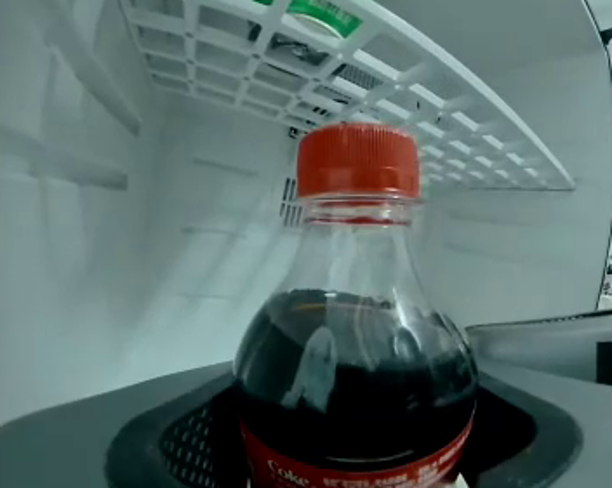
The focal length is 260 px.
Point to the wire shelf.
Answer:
(367, 87)

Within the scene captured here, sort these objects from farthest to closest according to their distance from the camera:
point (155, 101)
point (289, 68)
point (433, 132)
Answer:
point (155, 101) → point (433, 132) → point (289, 68)

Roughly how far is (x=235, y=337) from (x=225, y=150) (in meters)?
0.18

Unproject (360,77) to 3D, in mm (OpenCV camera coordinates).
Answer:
(56, -188, 257)

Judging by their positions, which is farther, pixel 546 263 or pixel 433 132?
pixel 546 263

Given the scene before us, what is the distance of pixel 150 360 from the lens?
0.22m

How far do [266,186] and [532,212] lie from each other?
0.27 meters

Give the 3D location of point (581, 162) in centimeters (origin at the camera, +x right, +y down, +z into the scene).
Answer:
(26.0, -7.6, 16.1)

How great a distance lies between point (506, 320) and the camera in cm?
22.4

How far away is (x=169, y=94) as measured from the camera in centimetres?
19.4

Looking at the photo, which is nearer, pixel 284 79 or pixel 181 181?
pixel 284 79

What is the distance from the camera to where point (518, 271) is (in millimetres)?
218

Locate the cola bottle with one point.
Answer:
(357,389)

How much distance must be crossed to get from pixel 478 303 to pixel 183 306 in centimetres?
30.6

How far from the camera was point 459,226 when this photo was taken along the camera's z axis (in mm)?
289

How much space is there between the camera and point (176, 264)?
0.22 m

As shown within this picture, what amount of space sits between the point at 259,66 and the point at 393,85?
0.256 feet

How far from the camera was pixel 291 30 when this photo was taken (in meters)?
0.09

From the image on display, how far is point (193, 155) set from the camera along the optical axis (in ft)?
0.70
